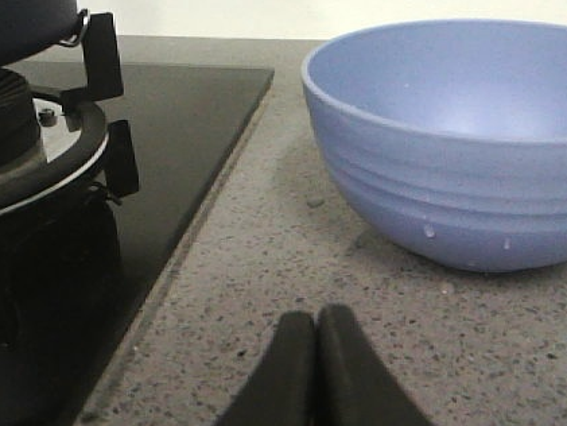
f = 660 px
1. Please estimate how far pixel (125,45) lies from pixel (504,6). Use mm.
327 mm
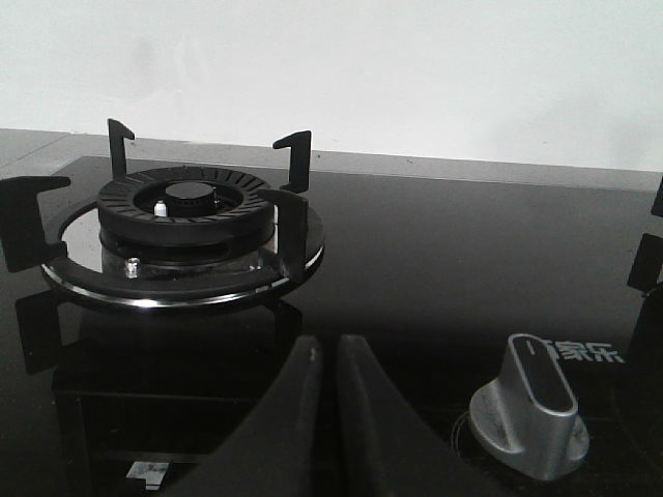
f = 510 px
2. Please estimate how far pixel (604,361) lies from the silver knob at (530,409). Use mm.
95 mm
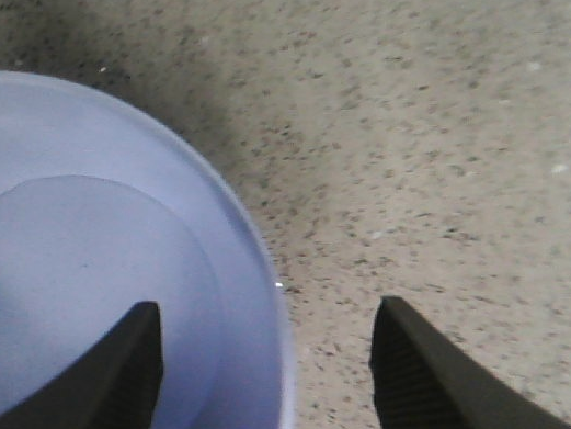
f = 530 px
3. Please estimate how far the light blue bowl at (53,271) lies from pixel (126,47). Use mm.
89 mm
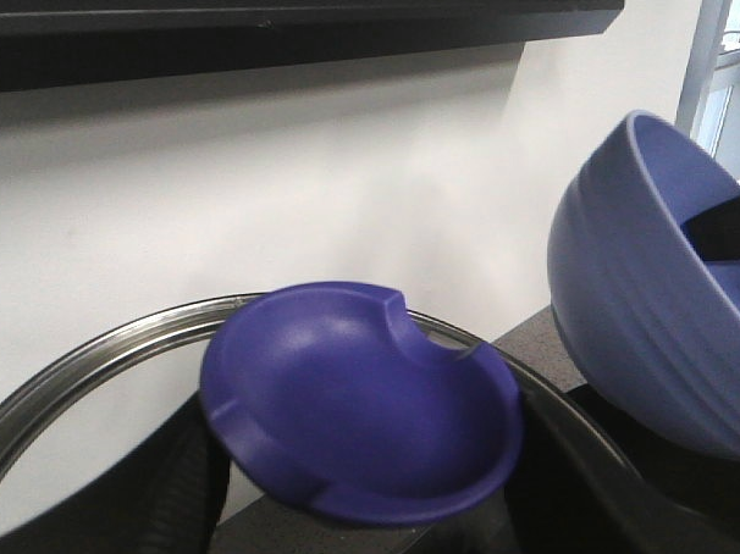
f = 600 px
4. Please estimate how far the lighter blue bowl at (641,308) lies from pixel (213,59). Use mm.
174 mm
